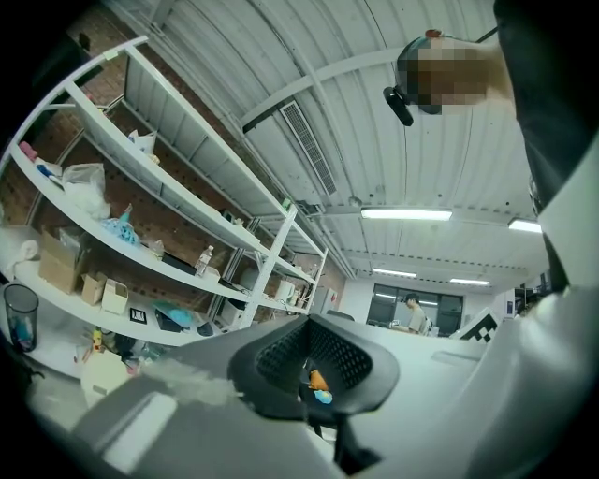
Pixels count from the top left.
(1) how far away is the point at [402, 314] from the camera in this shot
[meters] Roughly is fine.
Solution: 3.81 meters
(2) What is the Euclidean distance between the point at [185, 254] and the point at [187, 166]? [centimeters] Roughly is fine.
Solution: 85 centimeters
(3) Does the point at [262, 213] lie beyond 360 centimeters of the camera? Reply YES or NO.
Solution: NO
